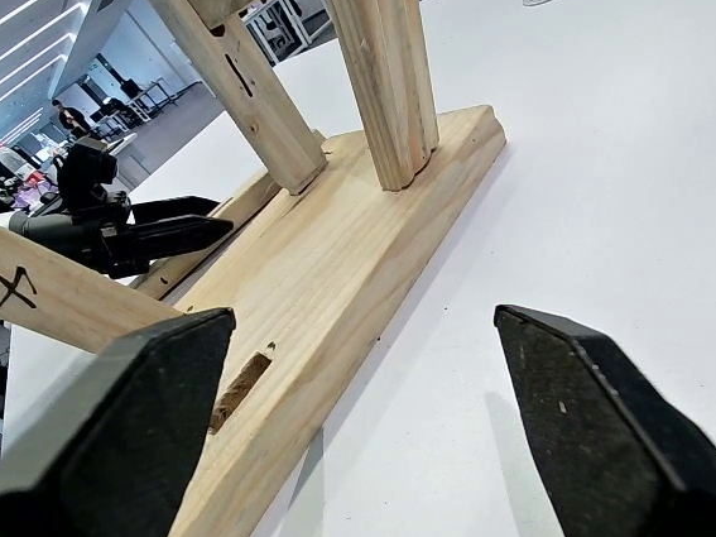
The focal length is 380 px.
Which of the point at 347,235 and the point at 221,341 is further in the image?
the point at 347,235

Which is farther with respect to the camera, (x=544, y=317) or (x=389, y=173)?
(x=389, y=173)

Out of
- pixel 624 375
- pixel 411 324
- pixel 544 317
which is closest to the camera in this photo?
pixel 624 375

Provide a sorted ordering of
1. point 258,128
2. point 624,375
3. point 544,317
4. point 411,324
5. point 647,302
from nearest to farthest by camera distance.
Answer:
point 624,375, point 544,317, point 647,302, point 411,324, point 258,128

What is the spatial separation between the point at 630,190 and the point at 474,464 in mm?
124

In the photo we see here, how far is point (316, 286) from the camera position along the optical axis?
0.589ft

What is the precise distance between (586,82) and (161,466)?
26.1 cm

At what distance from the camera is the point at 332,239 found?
0.20 m

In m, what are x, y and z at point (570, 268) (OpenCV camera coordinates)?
(0.081, 0.000, 0.147)

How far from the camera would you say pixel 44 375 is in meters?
0.36

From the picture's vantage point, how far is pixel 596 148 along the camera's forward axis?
0.598 ft

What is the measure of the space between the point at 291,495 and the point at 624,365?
0.417 feet

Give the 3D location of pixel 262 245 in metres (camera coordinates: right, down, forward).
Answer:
(-0.061, -0.014, 0.246)

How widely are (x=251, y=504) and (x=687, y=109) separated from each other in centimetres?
24.0

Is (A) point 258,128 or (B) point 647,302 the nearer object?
(B) point 647,302

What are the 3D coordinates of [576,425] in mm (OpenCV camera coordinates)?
(38, 27, 65)

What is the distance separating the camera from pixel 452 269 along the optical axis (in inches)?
7.03

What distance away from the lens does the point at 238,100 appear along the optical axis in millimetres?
244

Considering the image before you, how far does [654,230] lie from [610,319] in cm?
4.0

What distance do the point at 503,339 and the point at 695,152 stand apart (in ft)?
0.41

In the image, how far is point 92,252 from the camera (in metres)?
0.31

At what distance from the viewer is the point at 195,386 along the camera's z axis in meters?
0.08

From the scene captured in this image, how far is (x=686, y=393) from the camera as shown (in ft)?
0.33
